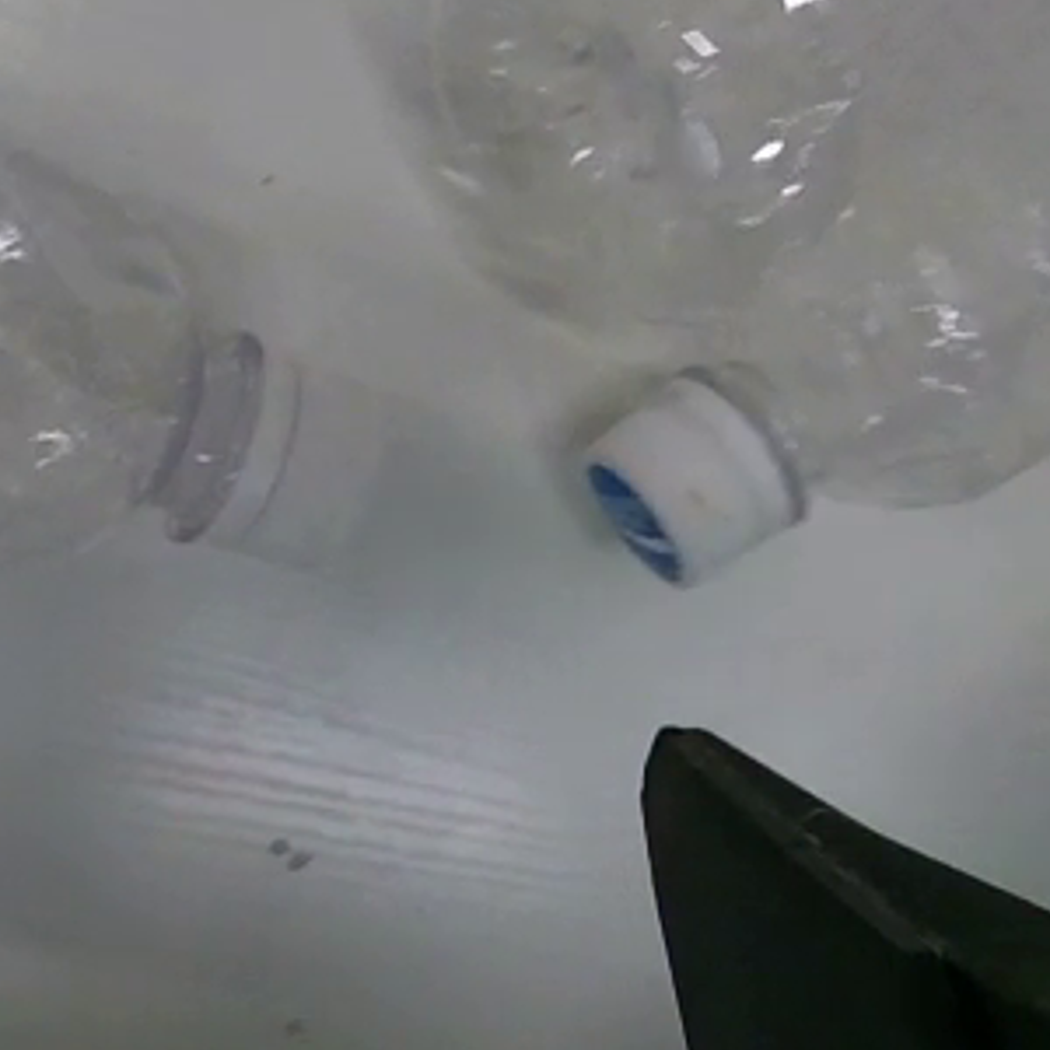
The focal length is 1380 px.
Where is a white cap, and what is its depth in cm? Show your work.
Pixel: (691, 477)
Endpoints: (616, 530), (765, 431)
Apparent span = √((765 - 616)² + (530 - 431)²) = 179 px
True span ≈ 3.5 cm
Depth = focal length · true span / apparent span = 1380 · 3.5 / 179 = 27.0 cm
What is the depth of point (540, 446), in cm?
25.6
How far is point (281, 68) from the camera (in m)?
0.222
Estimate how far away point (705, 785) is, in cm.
12.7
